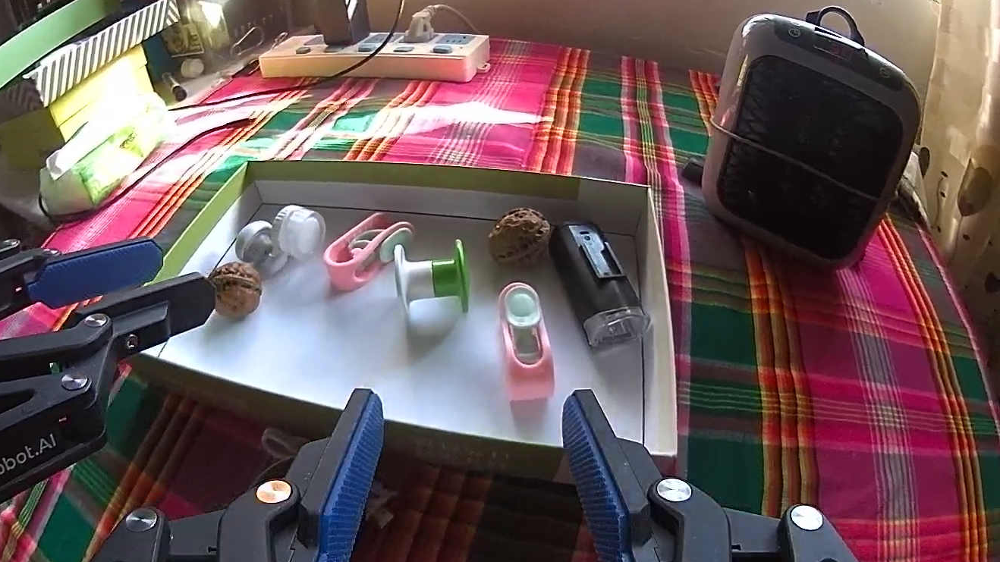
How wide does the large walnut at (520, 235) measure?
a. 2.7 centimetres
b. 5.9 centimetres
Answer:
a. 2.7 centimetres
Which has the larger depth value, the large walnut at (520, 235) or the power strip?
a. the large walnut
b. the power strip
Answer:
b. the power strip
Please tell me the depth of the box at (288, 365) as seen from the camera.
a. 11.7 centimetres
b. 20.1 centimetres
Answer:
b. 20.1 centimetres
